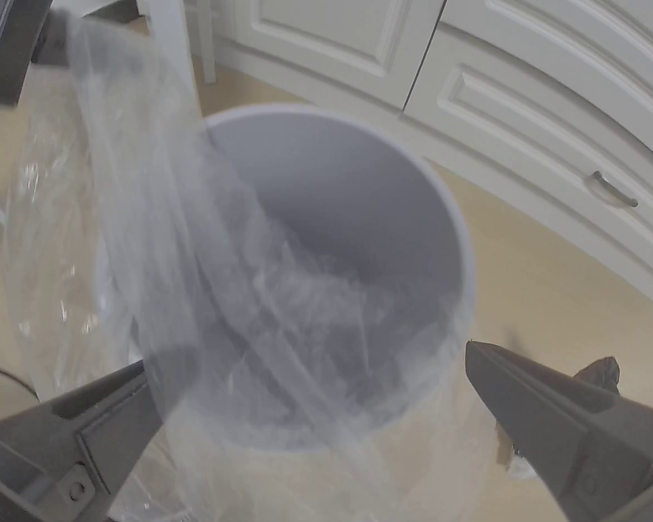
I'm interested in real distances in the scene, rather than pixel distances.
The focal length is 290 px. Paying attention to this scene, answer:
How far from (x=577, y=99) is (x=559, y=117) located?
0.041 m

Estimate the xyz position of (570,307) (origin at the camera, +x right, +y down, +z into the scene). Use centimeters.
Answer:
(44.9, 10.5, 44.4)

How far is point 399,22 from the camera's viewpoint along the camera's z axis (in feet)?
1.100

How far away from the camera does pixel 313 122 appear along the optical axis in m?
0.211

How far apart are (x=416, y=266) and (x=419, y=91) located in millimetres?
360

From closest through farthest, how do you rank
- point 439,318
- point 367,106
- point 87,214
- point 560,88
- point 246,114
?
1. point 439,318
2. point 246,114
3. point 560,88
4. point 87,214
5. point 367,106

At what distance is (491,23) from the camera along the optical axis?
0.268 metres

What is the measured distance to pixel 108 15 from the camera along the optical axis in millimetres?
573

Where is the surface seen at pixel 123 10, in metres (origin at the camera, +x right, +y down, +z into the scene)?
(-0.692, -0.791, 0.597)

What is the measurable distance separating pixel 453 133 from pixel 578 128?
21.1 cm

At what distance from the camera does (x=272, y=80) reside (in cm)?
55.9

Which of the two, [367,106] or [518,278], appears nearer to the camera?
[518,278]

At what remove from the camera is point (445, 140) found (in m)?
0.479

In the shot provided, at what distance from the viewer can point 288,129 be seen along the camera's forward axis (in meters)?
0.216

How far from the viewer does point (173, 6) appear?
0.491 feet

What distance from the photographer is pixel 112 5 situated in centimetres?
55.9

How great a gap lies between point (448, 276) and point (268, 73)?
600 mm

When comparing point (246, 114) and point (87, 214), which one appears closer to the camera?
point (246, 114)

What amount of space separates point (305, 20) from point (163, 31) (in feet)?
1.149

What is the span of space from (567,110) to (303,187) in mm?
409

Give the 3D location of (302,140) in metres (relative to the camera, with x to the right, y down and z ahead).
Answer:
(-0.020, -0.100, 0.227)

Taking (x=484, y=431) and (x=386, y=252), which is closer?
(x=386, y=252)

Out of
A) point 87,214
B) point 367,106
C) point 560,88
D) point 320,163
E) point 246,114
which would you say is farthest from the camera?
point 367,106
